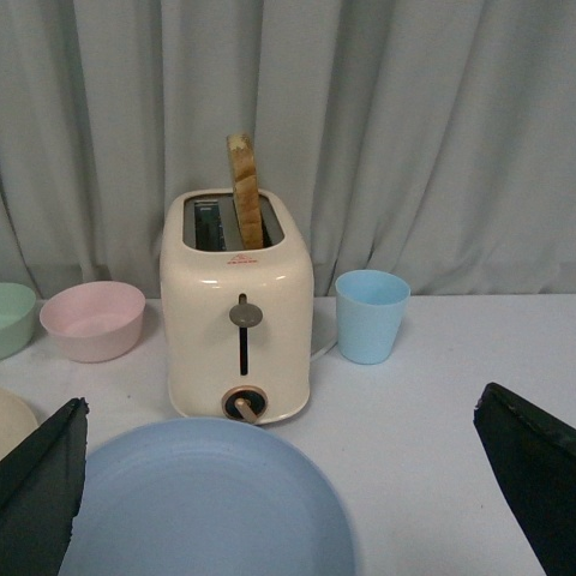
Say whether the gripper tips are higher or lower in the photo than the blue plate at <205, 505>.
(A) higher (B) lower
A
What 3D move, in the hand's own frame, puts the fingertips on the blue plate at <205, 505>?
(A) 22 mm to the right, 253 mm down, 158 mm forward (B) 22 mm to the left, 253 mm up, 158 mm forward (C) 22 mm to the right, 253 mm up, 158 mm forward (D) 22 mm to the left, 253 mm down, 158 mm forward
D
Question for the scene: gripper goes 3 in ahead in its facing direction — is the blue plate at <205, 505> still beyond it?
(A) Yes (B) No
A
